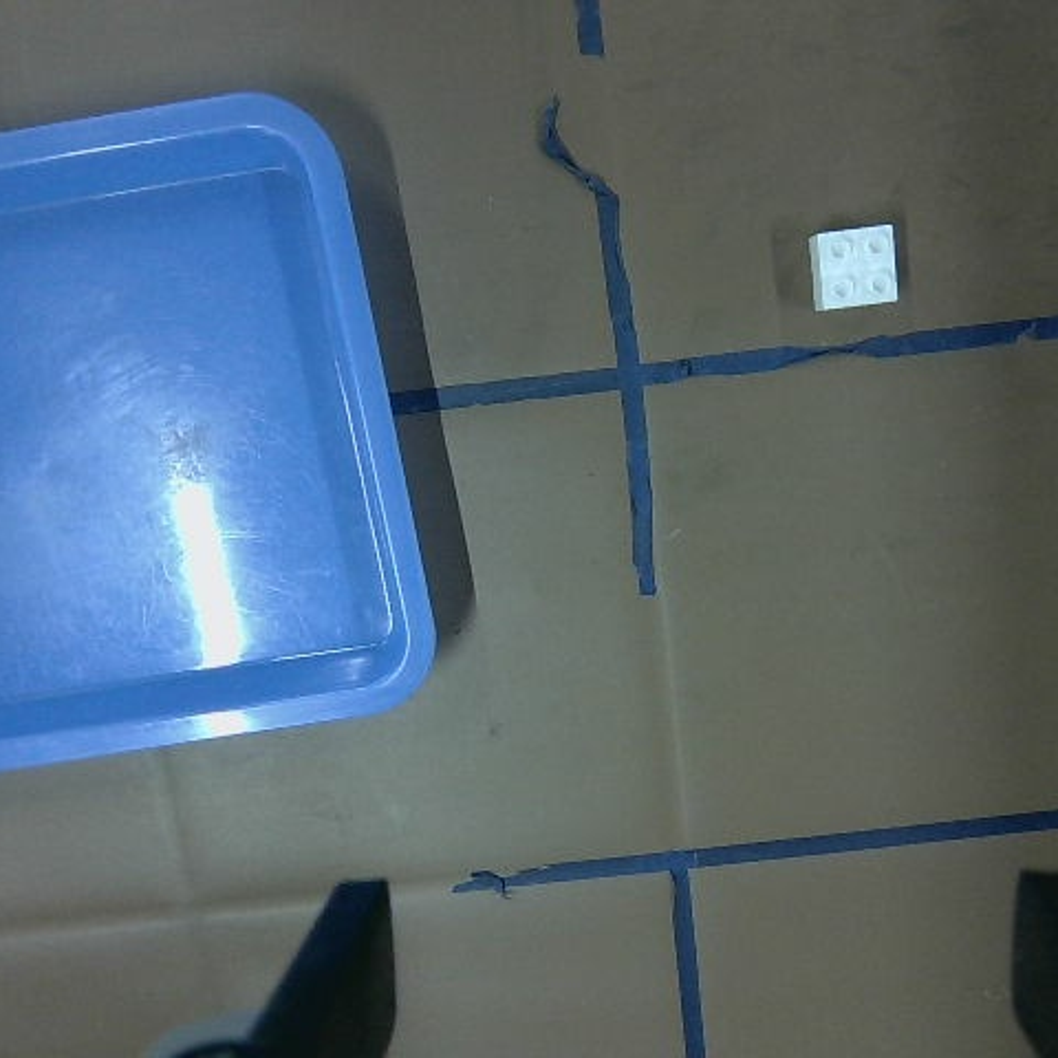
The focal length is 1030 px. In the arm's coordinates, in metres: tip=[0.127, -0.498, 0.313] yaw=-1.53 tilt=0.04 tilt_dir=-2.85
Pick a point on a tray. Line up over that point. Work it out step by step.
Tray: pixel (131, 417)
Where the gripper would land: (642, 553)
Offset right in the picture ≈ -0.226 m
Offset up in the picture ≈ 0.069 m
Picture right, in the arm's axes = (cos(yaw), sin(yaw)) = (cos(-1.53), sin(-1.53)) = (0.041, -0.999)
Picture up, in the arm's axes = (-sin(yaw), cos(yaw)) = (0.999, 0.041)
Move = offset right · picture right + offset up · picture up = -0.226 · (0.041, -0.999) + 0.069 · (0.999, 0.041) = (0.060, 0.229) m
Goal = tip + move = (0.127, -0.498) + (0.060, 0.229) = (0.187, -0.269) m
Length of the move = √(0.060² + 0.229²) = 0.237 m
Lined up before moving (within 0.02 m)? 0.237 ≥ 0.02, so no
